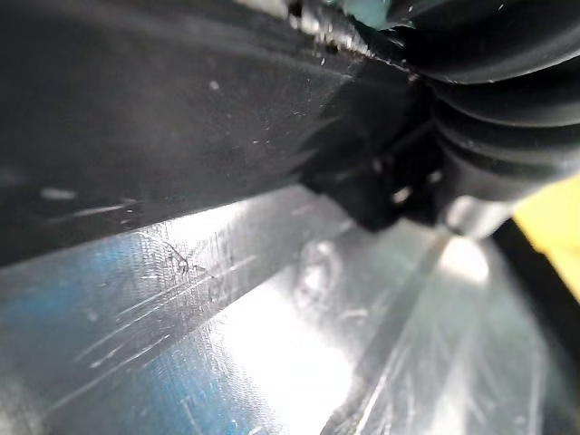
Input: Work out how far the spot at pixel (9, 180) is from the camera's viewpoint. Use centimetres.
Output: 4.2 centimetres
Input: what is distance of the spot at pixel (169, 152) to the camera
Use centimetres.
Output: 5.7 centimetres
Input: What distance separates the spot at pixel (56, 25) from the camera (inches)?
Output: 1.2 inches
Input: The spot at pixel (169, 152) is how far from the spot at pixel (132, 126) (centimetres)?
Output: 0.9 centimetres
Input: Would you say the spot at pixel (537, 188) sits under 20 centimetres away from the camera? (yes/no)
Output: Yes
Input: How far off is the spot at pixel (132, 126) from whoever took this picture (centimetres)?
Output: 4.8 centimetres
